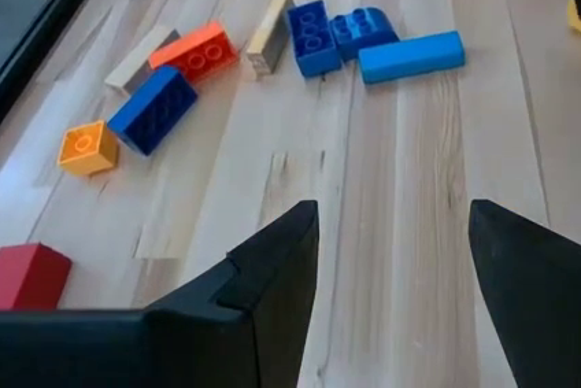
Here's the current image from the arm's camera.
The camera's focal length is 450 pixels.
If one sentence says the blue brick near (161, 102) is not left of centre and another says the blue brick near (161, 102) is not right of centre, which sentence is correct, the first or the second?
the second

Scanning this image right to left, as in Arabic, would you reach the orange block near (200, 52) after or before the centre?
after

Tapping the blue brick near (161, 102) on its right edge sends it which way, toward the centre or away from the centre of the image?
away from the centre

